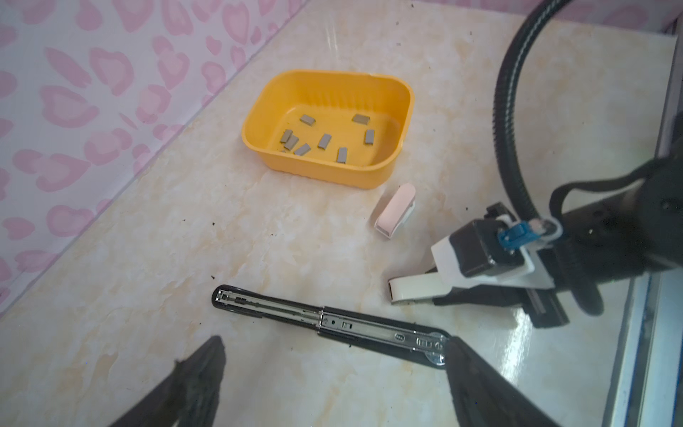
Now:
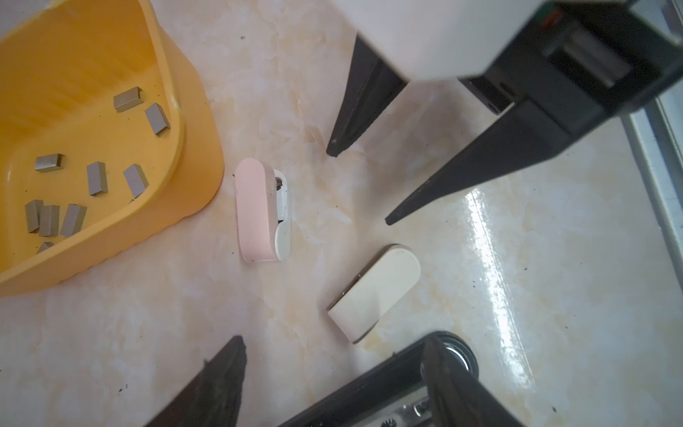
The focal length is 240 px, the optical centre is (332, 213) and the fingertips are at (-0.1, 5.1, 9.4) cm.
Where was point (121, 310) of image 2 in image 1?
[295, 203]
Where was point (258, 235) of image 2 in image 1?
[391, 218]
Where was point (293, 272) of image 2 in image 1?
[388, 248]
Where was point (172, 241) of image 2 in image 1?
[338, 191]
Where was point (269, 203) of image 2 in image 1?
[404, 211]
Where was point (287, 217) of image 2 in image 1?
[403, 223]
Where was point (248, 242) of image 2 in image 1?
[385, 217]
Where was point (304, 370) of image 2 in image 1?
[363, 295]
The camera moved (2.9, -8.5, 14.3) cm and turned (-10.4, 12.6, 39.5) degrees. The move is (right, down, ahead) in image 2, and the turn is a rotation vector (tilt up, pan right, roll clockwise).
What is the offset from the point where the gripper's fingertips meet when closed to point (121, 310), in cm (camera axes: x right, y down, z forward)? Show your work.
Same point in image 1: (295, 203)
Lens distortion: small
With the camera's turn undone = (295, 203) rotated by (10.4, -12.6, -39.5) degrees = (229, 207)
Parallax in x = 229 - 121 = 108 px
Pixels from centre = 229 - 332 = -103 px
Depth = (focal length · move right - pixels from centre · move ahead) / parallax = (240 · 2.9 - (-103) · 14.3) / 108 = (696 - (-1472.9)) / 108 = 2168.9 / 108 = 20.1 cm
Right of the camera ≈ -17.7 cm
Down from the camera ≈ 7.7 cm
From the fingertips = (right, down, depth) - fingertips = (-17.7, 7.7, 20.1) - (-0.1, 5.1, 9.4) = (-17.6, 2.6, 10.7) cm
Between the fingers? no
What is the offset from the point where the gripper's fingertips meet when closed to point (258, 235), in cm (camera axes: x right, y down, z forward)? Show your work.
Same point in image 1: (391, 218)
Lens distortion: small
With the camera's turn undone = (391, 218) rotated by (10.4, -12.6, -39.5) degrees = (317, 156)
Parallax in y = 156 - 235 = -79 px
Pixels from centre = 156 - 213 = -57 px
Depth = (focal length · move down - pixels from centre · move ahead) / parallax = (240 · (-8.5) - (-57) · 14.3) / (-79) = (-2040 - (-815.1)) / (-79) = -1224.9 / (-79) = 15.5 cm
Right of the camera = (x - centre x) · depth / focal length = (258 - 332) · 15.5 / 240 = -4.8 cm
Down from the camera = (y - centre y) · depth / focal length = (235 - 213) · 15.5 / 240 = 1.4 cm
From the fingertips = (right, down, depth) - fingertips = (-4.8, 1.4, 15.5) - (-0.1, 5.1, 9.4) = (-4.7, -3.7, 6.1) cm
Between the fingers? no
